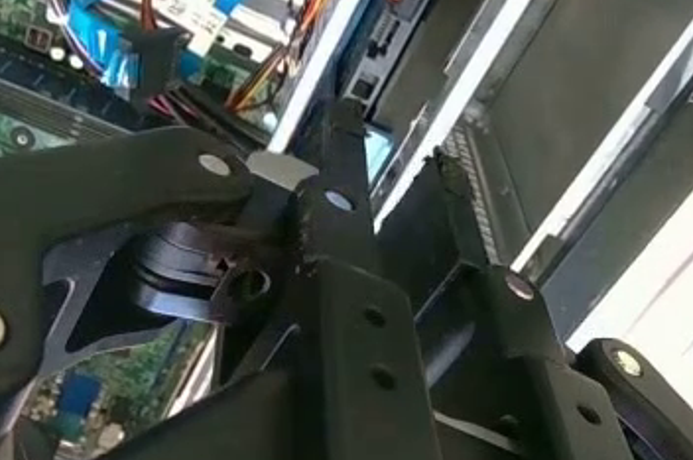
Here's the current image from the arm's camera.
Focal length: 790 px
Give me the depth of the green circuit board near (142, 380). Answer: Measured from the camera, the green circuit board near (142, 380) is 46.9 centimeters away.
